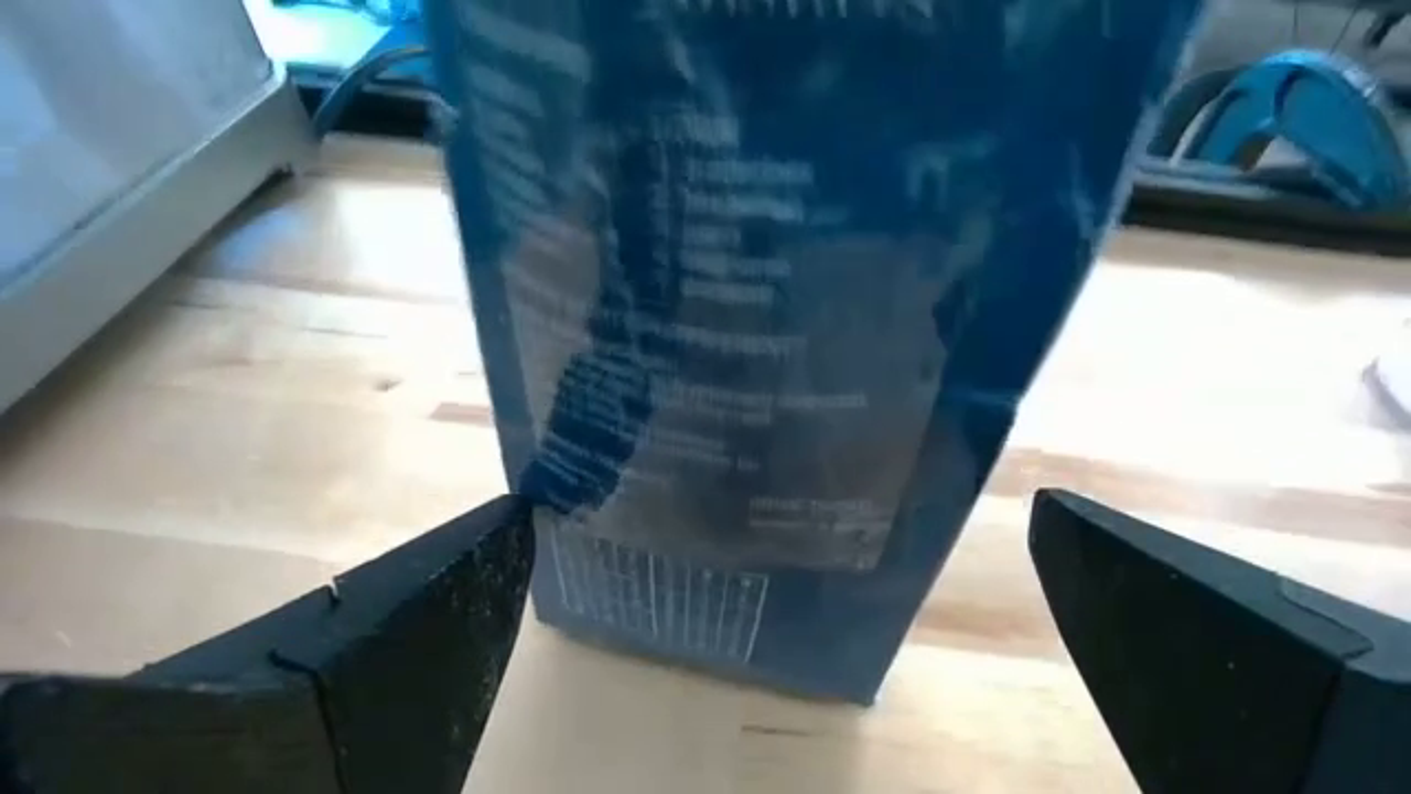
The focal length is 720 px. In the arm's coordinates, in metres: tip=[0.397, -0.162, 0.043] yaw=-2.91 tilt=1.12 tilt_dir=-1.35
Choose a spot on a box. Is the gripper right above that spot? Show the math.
Box: pixel (750, 331)
Going straight down, the gripper lands at: (787, 519)
Gap right in the picture ≈ -0.008 m
Gap up in the picture ≈ -0.004 m
Picture right, in the arm's axes = (cos(yaw), sin(yaw)) = (cos(-2.91), sin(-2.91)) = (-0.973, -0.230)
Picture up, in the arm's axes = (-sin(yaw), cos(yaw)) = (0.230, -0.973)
Move = gap right × picture right + gap up × picture up = -0.008 × (-0.973, -0.230) + (-0.004) × (0.230, -0.973) = (0.007, 0.006) m
New position = tip + move = (0.397, -0.162) + (0.007, 0.006) = (0.404, -0.156) m
Length of the move = √(0.007² + 0.006²) = 0.009 m
Lined up (within 0.02 m)? 0.009 < 0.02, so yes
